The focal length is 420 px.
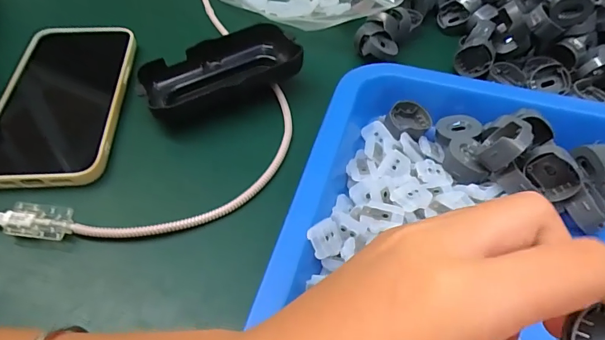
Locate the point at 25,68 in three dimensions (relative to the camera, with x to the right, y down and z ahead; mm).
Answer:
(-189, -69, 290)

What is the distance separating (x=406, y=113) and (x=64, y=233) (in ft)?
0.708

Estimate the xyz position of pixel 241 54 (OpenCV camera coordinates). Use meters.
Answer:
(-0.045, -0.086, 0.316)

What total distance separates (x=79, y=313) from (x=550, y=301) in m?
0.197

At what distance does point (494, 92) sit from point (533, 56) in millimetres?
81

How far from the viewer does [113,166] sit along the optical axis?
260mm

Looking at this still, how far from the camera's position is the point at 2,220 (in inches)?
8.63

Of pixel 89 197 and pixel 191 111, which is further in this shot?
pixel 191 111

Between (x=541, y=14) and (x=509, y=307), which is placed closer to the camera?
(x=509, y=307)

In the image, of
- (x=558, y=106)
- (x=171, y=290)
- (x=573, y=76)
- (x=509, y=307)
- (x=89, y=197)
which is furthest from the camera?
(x=573, y=76)

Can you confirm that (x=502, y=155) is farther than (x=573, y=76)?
No

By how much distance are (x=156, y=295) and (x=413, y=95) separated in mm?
201

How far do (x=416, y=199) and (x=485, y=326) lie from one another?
5.02 inches

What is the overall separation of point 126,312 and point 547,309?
7.01 inches

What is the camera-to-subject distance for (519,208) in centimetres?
13.3

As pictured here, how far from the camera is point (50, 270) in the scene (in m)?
0.214

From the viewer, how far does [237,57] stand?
316 mm

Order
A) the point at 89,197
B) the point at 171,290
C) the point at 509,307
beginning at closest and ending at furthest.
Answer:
the point at 509,307
the point at 171,290
the point at 89,197

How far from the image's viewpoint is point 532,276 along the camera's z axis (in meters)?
0.106

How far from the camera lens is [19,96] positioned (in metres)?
0.282

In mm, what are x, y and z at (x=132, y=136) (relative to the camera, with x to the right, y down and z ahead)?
(-109, -22, 273)

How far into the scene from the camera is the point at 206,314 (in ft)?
0.678

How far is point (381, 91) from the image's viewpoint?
282mm
